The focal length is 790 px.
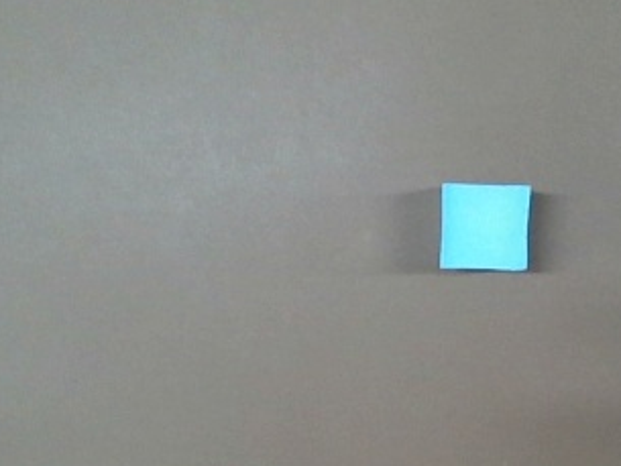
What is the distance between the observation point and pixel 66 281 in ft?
2.162

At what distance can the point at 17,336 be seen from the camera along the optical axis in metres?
0.667

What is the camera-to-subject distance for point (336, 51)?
0.619 meters

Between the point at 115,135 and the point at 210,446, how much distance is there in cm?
25.5

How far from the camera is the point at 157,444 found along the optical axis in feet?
2.123

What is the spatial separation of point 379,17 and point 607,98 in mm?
181

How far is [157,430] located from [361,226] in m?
0.233

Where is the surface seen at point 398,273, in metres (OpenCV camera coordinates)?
(0.068, 0.032, 0.611)

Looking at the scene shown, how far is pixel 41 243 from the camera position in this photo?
66.2cm

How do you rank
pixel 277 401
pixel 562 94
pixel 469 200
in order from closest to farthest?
pixel 469 200 → pixel 562 94 → pixel 277 401

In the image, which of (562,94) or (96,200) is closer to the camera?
(562,94)

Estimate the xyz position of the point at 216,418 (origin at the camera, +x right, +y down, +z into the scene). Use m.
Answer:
(-0.074, 0.149, 0.638)

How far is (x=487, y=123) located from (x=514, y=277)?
119 mm

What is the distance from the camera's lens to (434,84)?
0.605 meters

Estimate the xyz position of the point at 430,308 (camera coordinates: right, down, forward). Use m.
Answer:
(0.094, 0.059, 0.607)

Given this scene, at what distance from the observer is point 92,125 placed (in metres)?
0.653

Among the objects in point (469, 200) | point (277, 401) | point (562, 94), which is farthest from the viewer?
point (277, 401)

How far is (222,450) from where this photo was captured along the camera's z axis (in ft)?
2.091

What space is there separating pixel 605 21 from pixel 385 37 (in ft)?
0.538

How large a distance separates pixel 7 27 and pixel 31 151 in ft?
0.309

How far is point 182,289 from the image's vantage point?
0.642m

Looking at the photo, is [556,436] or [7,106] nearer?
[556,436]

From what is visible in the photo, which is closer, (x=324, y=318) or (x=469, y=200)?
(x=469, y=200)
